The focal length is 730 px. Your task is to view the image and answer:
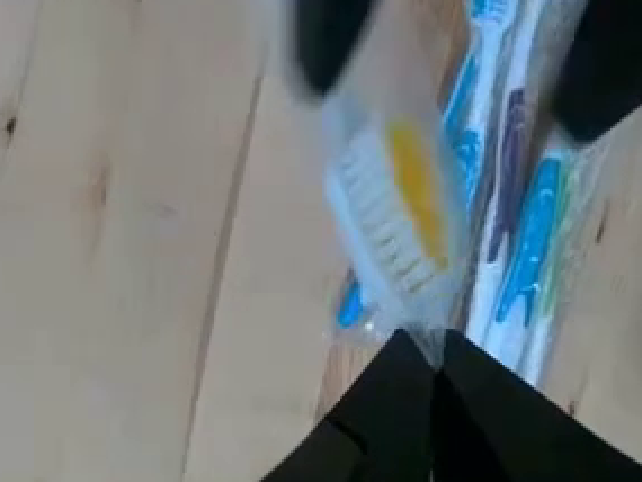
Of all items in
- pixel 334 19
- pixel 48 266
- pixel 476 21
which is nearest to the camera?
pixel 334 19

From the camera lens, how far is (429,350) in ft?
0.314

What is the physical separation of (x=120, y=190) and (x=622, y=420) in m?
0.214

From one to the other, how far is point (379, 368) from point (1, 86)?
19.9 cm

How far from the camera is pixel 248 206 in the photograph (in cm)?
25.7

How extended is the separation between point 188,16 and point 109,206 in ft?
0.226

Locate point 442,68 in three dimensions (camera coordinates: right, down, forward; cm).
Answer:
(4.3, -6.1, 25.5)

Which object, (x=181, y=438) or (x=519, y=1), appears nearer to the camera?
(x=519, y=1)

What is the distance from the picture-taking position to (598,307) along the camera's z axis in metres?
0.281

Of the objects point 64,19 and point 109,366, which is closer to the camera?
point 64,19

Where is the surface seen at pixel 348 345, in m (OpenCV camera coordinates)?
(0.010, 0.038, 0.269)

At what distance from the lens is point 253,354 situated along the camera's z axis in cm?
26.7

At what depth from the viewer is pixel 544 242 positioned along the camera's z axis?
0.839 feet

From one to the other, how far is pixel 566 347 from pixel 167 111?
6.85 inches

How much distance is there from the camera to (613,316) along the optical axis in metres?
0.283

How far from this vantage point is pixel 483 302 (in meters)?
0.258

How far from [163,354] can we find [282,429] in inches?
2.05

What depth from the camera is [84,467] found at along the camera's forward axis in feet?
0.876

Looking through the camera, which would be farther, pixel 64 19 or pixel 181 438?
pixel 181 438

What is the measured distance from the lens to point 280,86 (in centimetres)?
25.2

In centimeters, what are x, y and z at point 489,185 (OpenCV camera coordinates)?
(5.9, -1.9, 25.1)

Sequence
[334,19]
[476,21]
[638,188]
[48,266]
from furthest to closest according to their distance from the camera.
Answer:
1. [638,188]
2. [48,266]
3. [476,21]
4. [334,19]

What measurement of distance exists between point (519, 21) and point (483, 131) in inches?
1.49
